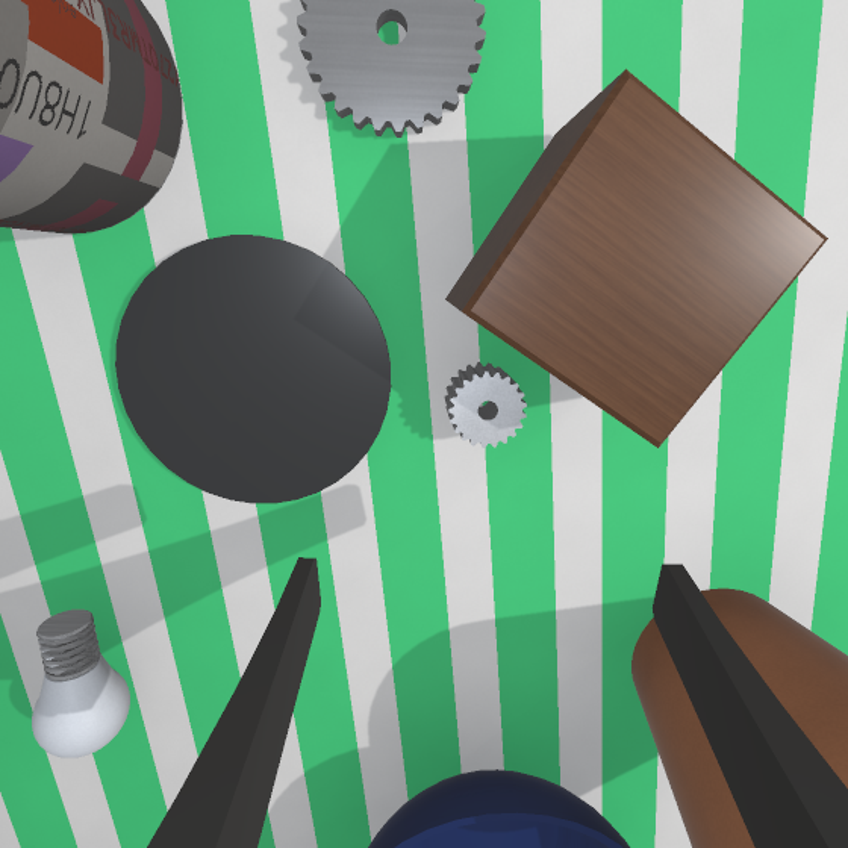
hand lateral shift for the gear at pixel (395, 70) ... left 0.024 meters
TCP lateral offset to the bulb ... left 0.131 meters
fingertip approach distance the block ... 0.033 meters
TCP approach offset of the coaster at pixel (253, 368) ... 0.075 meters
